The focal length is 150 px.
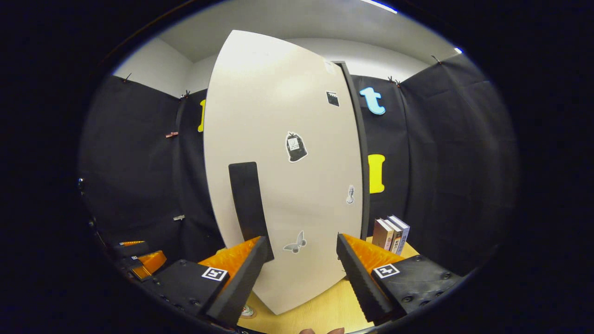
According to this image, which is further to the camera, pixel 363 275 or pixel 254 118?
pixel 254 118

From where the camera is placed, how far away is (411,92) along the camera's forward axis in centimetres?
75.3

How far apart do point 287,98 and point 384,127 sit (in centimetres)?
97.6

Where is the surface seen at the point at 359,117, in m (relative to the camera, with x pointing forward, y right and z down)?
(0.356, 0.166, -0.163)

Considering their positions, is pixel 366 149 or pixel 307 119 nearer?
pixel 307 119

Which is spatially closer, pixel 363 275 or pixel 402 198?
pixel 363 275

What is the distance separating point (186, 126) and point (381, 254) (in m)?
1.263

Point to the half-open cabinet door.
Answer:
(283, 176)

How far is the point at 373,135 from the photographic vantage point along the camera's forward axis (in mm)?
915

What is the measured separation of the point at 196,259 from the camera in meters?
0.827

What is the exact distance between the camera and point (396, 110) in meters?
0.893

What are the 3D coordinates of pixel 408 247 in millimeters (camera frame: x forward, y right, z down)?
(553, 615, 490)

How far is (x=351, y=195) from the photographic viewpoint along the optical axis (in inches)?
13.04

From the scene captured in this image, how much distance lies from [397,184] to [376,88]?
86.1cm

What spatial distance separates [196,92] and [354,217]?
1392mm

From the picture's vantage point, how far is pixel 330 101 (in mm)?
286

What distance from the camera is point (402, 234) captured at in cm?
46.2

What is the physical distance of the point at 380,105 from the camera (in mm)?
894
